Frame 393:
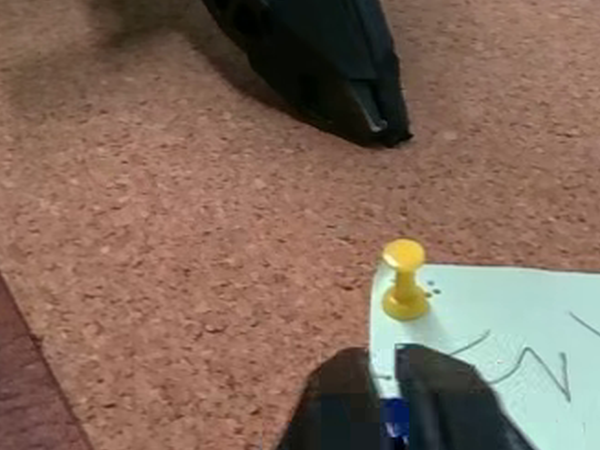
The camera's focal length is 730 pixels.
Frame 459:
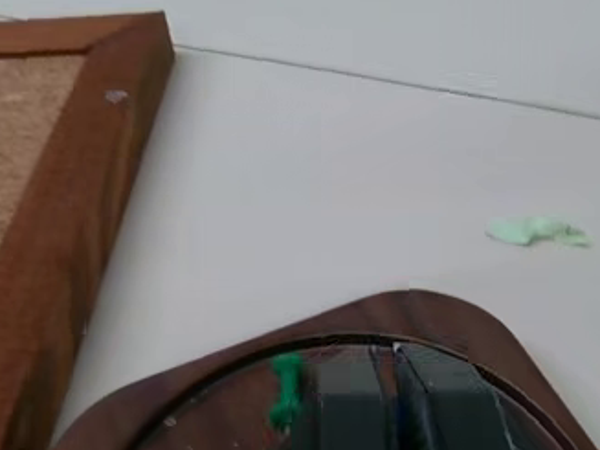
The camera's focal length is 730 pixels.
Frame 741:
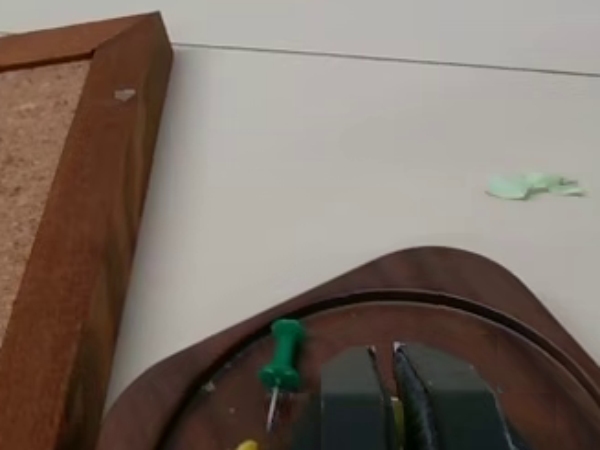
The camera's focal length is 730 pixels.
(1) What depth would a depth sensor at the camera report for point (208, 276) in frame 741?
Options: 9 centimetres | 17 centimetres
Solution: 17 centimetres
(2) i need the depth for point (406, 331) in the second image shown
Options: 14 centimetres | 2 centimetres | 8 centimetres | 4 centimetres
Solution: 14 centimetres
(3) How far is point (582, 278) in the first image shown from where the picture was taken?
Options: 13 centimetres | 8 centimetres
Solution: 13 centimetres
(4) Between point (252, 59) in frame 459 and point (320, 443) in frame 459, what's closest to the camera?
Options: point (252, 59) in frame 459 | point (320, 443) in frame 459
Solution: point (320, 443) in frame 459
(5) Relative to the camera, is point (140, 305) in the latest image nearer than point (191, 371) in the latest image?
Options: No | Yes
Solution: No
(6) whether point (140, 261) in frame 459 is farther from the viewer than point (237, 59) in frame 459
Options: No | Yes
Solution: No
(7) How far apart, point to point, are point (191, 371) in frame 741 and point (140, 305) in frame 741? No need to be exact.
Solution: 3 centimetres
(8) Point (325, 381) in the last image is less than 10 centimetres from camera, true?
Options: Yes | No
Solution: Yes
